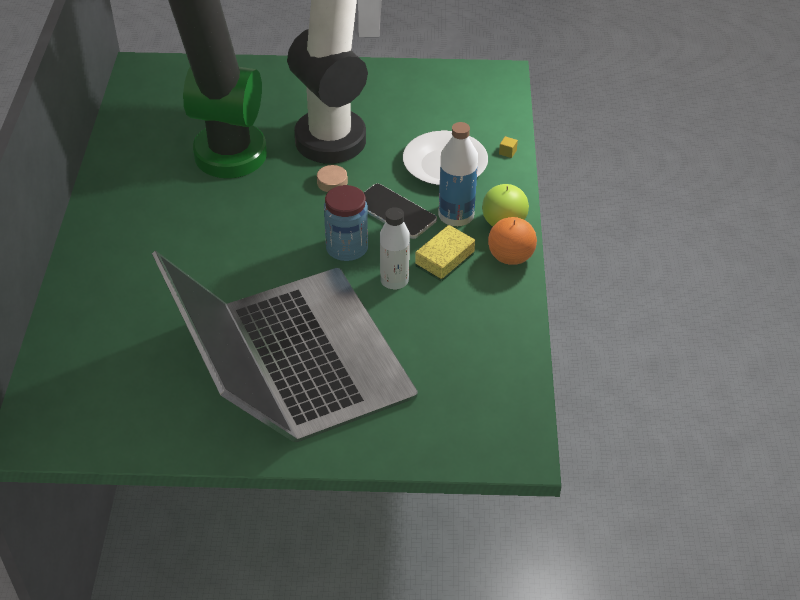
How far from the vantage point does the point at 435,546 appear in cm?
247.1

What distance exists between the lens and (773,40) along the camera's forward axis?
3.740 meters

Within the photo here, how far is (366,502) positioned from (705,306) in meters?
1.005

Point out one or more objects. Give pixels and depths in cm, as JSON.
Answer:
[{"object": "sponge", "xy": [445, 253], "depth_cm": 203.1}, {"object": "bottle", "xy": [394, 250], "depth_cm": 195.5}]

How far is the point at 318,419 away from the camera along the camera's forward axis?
1813 millimetres

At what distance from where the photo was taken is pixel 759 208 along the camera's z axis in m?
3.198

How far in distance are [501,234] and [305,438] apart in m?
0.496

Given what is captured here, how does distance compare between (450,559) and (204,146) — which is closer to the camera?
(204,146)

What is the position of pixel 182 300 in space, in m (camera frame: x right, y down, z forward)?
(-0.321, 0.001, 1.771)

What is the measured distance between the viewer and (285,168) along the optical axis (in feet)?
7.340

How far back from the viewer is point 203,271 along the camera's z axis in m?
2.048

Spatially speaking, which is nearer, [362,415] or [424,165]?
[362,415]

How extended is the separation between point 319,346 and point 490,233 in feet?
1.186

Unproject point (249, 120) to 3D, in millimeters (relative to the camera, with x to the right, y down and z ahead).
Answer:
(-270, -322, 2152)

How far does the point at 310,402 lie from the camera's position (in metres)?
1.836

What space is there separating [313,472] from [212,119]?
72.5cm

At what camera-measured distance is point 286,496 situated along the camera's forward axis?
255.4 cm

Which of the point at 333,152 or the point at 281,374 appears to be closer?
the point at 281,374
